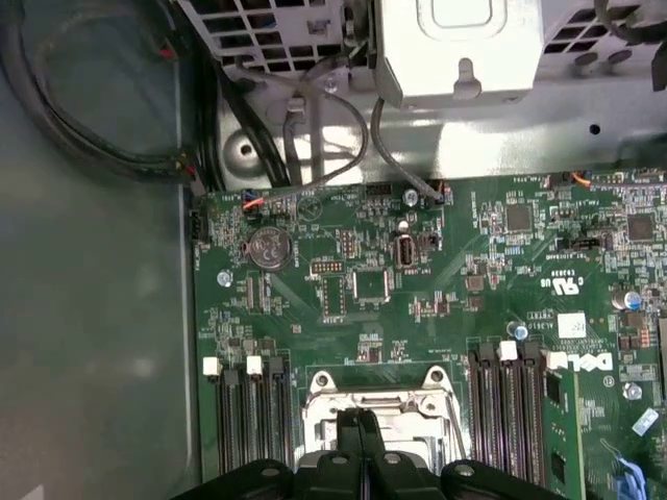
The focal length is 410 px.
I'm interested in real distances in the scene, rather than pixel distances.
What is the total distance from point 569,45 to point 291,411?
0.226 m

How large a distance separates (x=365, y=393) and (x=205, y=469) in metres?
0.089

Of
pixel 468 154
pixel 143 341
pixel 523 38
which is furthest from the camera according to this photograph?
pixel 468 154

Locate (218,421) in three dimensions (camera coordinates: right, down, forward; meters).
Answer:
(-0.057, 0.082, 0.202)

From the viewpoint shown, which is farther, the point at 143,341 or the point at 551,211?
the point at 551,211

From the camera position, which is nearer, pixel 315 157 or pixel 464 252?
pixel 464 252

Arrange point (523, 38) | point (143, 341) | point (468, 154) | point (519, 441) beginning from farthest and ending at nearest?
point (468, 154) > point (519, 441) > point (143, 341) > point (523, 38)

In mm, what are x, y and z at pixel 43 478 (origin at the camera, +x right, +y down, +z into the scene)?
(-76, 59, 107)

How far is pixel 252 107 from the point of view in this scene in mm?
228

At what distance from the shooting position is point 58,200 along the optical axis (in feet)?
0.389

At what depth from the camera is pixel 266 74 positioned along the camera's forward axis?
21.5cm

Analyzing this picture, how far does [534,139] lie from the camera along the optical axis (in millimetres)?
216

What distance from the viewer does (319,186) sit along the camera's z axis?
0.207 meters

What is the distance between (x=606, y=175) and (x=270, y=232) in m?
0.167

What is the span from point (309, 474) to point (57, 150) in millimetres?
114

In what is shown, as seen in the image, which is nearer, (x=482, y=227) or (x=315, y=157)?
(x=482, y=227)

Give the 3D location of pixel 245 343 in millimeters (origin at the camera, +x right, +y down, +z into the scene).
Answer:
(-44, 44, 203)

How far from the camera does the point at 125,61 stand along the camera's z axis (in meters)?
0.158

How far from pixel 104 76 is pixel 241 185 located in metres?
0.091

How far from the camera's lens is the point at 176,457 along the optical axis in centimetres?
18.6

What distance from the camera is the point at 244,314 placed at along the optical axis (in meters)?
0.206

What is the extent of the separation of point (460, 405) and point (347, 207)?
111 mm

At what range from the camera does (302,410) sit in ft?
0.651
